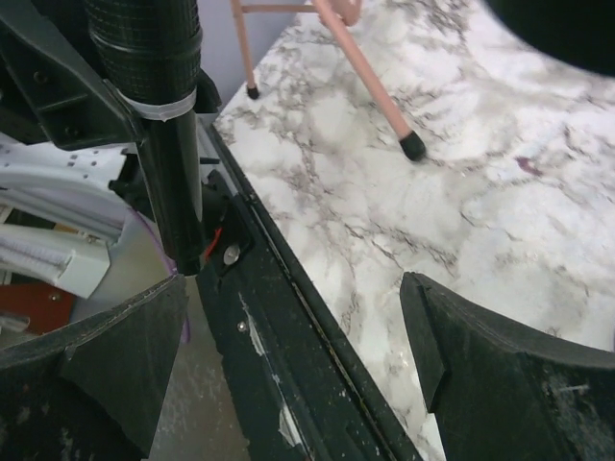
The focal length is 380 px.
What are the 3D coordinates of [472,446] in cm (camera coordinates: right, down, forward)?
(3.9, 5.2, 9.0)

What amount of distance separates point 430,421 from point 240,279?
278 millimetres

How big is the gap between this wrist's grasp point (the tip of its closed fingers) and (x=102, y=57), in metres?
0.129

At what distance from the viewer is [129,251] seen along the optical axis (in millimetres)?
733

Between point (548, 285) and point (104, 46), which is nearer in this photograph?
point (104, 46)

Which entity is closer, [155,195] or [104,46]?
[104,46]

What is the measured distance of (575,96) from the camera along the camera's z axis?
289 millimetres

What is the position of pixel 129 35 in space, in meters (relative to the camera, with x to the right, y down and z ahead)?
(-0.072, -0.079, 0.148)

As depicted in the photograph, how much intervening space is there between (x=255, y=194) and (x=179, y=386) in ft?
0.873

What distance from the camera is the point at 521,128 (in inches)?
12.11

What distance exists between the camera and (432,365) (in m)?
0.117

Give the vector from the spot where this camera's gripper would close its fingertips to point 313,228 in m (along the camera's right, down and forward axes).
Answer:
(0.009, -0.025, 0.274)

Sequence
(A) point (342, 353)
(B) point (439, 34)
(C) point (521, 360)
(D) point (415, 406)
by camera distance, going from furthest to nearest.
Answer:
(B) point (439, 34) > (A) point (342, 353) > (D) point (415, 406) > (C) point (521, 360)

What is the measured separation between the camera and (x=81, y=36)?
7.64 inches

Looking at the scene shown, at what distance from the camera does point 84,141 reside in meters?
0.208

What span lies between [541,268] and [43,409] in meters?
0.284

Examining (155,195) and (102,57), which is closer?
(102,57)

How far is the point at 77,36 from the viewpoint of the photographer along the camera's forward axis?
0.193m

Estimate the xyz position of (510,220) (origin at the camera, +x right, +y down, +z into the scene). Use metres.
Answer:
(0.153, -0.010, 0.286)

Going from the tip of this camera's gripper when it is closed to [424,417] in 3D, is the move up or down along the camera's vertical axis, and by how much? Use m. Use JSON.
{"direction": "down", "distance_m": 0.115}

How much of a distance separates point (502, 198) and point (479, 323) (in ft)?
0.784

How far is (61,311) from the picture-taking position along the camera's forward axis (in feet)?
2.579

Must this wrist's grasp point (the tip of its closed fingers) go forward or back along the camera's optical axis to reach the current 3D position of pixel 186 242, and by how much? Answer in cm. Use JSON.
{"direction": "forward", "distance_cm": 11.4}

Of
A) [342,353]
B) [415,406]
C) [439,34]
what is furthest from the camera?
[439,34]

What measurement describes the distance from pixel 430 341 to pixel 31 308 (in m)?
0.879

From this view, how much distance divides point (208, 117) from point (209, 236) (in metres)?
0.313

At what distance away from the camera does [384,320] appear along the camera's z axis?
0.324m
